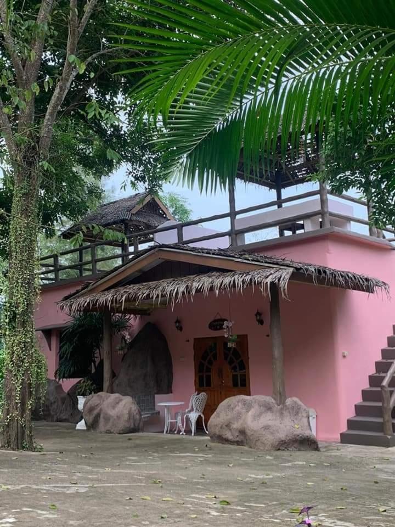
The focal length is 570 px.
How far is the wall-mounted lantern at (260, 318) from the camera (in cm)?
1117.2
